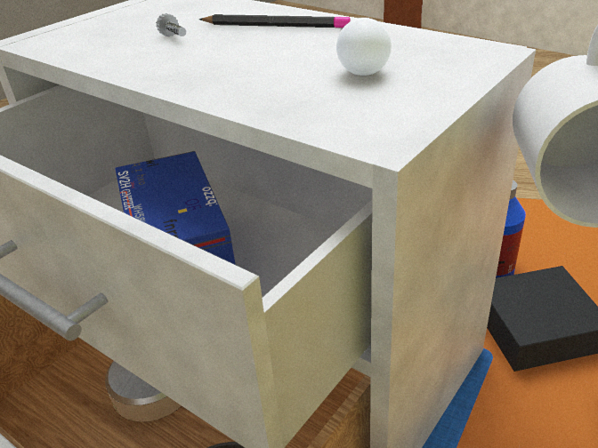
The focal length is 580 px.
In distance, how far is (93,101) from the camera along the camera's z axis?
0.597 m

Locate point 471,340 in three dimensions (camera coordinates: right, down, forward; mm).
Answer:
(177, 120, 590)

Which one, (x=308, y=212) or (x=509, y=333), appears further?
(x=509, y=333)

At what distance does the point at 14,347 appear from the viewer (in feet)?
2.021

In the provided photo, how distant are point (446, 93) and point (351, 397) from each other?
0.240 meters

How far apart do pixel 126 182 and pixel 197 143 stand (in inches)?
5.64

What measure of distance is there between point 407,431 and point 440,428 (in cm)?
9.6

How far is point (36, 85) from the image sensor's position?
0.564 m

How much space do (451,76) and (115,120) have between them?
0.369 metres

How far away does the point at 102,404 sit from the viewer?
611 millimetres

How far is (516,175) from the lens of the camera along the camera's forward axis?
2307 millimetres

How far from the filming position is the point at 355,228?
35.3 cm

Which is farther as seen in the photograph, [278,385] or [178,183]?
[178,183]

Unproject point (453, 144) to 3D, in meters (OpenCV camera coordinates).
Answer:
(0.099, -0.051, 0.369)

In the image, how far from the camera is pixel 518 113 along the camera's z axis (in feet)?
1.360

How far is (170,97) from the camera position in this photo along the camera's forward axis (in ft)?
1.362

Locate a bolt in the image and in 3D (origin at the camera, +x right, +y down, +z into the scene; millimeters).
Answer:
(169, 26), at (-112, -172, 512)

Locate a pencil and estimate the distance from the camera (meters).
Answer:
(278,20), 0.526 meters

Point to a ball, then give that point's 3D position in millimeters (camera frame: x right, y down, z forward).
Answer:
(363, 46), at (45, -122, 399)
